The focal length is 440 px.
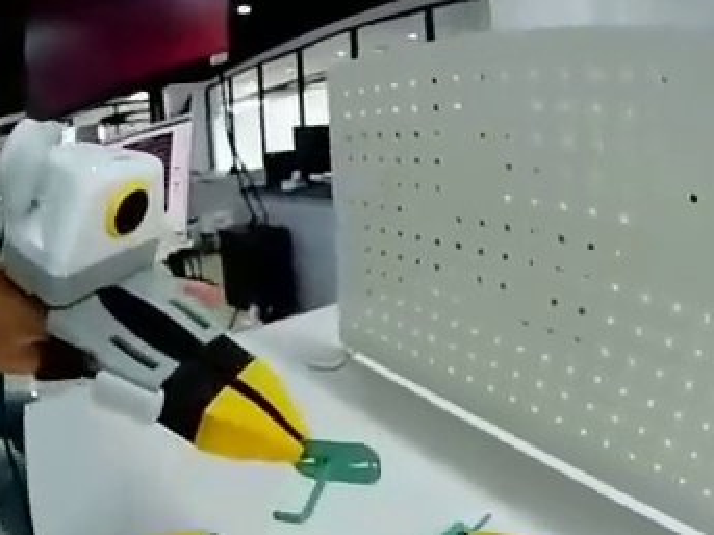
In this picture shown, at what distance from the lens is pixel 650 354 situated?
27.0 cm

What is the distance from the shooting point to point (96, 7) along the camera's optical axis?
0.627 m

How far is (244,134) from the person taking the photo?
585.5 cm

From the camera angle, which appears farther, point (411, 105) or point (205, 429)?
point (411, 105)

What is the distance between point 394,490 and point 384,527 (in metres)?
0.044

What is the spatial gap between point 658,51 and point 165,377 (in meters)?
0.353

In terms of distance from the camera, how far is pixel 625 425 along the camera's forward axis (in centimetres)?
29.1

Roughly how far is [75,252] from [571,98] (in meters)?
0.326

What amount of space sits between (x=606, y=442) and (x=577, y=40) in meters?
0.319

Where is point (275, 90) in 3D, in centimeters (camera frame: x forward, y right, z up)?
(551.8, -104.9, 240.5)

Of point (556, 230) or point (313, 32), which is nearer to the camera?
point (556, 230)

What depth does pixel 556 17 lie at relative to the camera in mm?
2134

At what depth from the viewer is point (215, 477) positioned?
352mm

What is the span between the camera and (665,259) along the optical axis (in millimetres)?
253

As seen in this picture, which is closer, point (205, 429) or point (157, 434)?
point (205, 429)

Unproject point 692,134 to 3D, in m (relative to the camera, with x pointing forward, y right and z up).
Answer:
(0.219, 0.219, 0.097)

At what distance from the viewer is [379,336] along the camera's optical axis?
0.522 meters

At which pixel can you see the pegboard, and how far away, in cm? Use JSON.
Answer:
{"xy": [665, 275], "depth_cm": 25.5}
